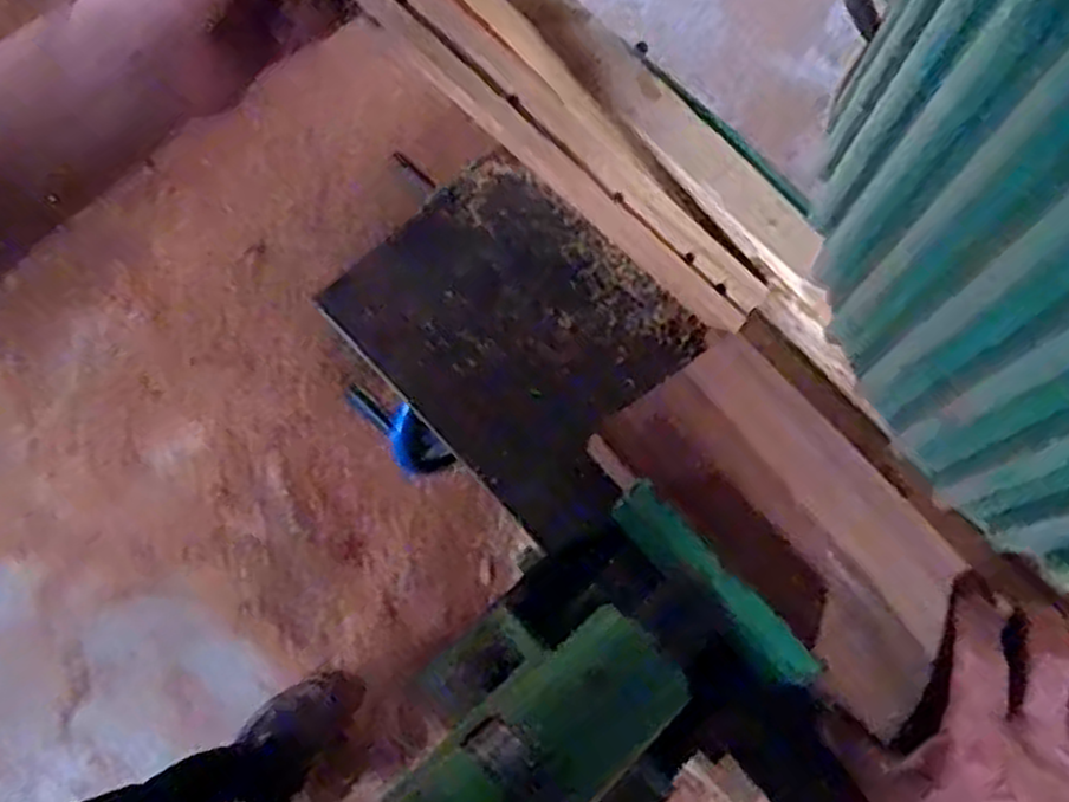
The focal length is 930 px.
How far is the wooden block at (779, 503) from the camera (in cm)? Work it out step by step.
Edge pixels: (623, 408), (918, 703)
Physical size ≈ 21.2 cm
Apparent size = sqrt((918 - 623)^2 + (703 - 408)^2) = 417 px
Distance = focal length * physical size / apparent size = 930 * 21.2 / 417 = 47.3 cm
